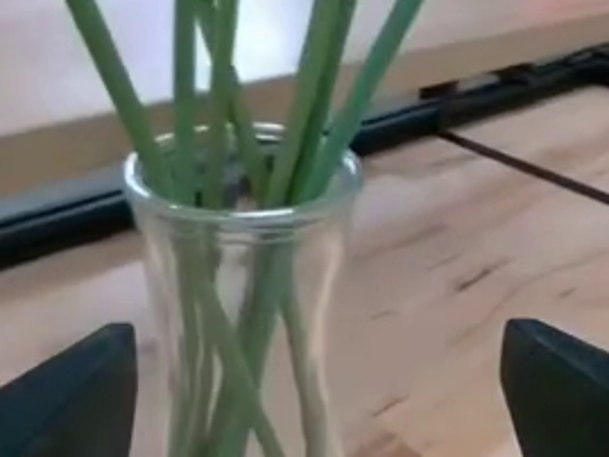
How much distance separates the camera from the vase at (238, 376), in centimetres? Digits only.
14.5
How far do you reckon point (422, 381) is from the vase at (238, 376), in centimetres? Digits only.
17.7
Check whether the distance from the camera to point (415, 306) is below 20 centimetres.
No
What's the camera's distance to point (524, 44), in centimetres? Digits only.
22.8
Camera-to-point (524, 268) range, in centimetres? Digits only.
39.3
Note to self: check how much farther point (367, 26) is from the camera than point (277, 306). Report lengths in centimetres. Digits only.
8.7
